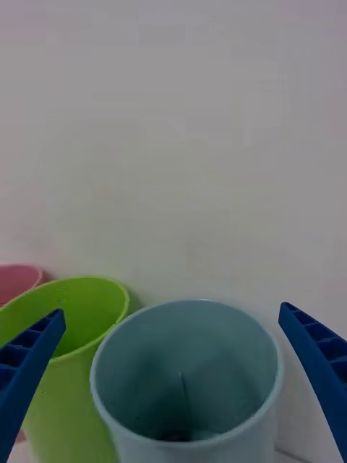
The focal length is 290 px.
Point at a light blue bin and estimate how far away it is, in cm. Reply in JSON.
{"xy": [213, 381], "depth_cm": 34.2}
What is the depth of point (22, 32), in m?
0.32
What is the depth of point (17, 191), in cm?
42.2
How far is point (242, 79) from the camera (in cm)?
23.7
